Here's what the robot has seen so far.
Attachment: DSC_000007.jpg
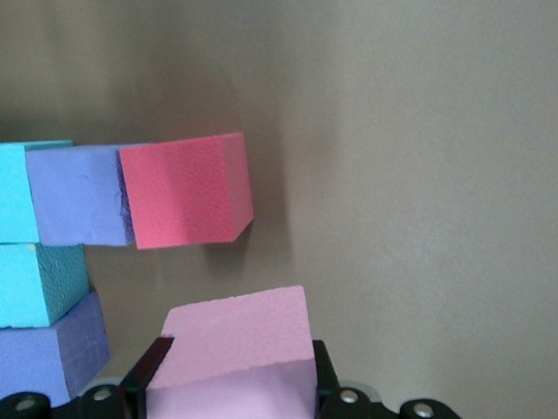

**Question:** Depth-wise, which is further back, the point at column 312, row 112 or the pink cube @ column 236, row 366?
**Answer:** The point at column 312, row 112.

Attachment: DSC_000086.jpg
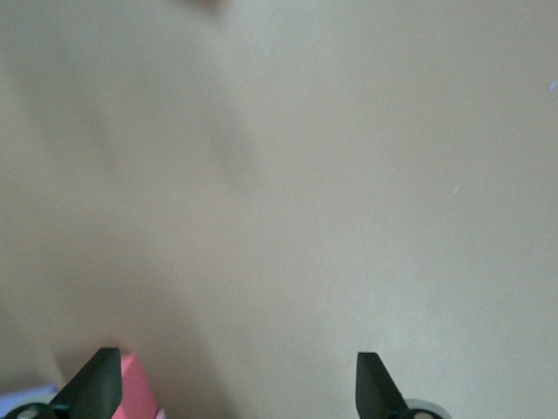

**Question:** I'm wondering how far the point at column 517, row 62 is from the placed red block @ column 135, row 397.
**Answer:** 43.3 centimeters.

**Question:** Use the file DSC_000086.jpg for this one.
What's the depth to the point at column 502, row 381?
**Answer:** 37.5 centimeters.

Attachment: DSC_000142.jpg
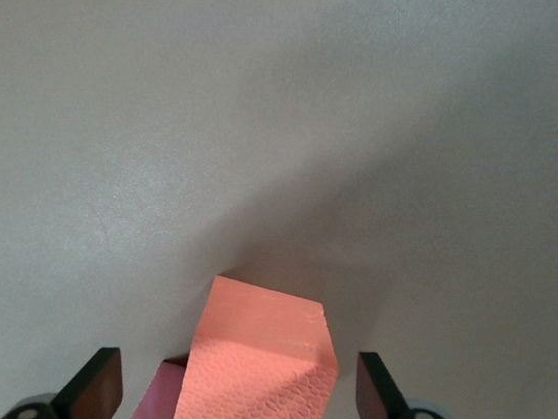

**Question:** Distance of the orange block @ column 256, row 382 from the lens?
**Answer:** 15.9 centimeters.

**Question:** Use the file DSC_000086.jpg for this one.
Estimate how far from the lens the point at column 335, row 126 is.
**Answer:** 34.8 centimeters.

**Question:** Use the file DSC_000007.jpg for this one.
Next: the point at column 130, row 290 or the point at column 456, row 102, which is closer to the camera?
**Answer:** The point at column 456, row 102.

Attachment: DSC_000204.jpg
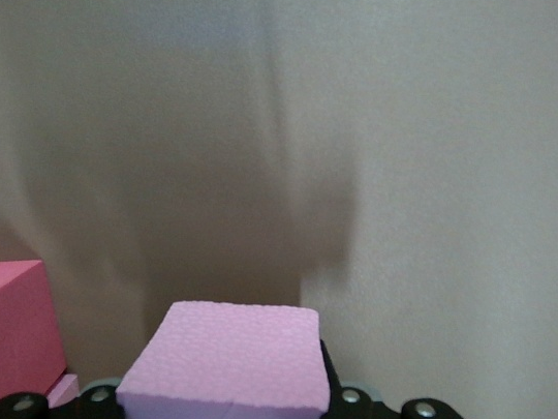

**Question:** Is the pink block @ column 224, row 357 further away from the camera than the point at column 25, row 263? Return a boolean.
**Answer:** False

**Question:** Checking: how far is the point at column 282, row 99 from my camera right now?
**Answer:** 16.4 centimeters.

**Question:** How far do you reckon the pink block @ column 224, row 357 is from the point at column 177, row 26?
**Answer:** 12.6 centimeters.

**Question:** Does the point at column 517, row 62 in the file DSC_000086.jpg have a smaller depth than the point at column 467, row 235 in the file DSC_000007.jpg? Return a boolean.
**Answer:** False

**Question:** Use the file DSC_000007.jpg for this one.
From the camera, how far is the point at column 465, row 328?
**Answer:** 27.3 centimeters.

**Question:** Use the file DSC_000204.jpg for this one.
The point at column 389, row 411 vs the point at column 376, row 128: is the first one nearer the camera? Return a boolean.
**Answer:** True

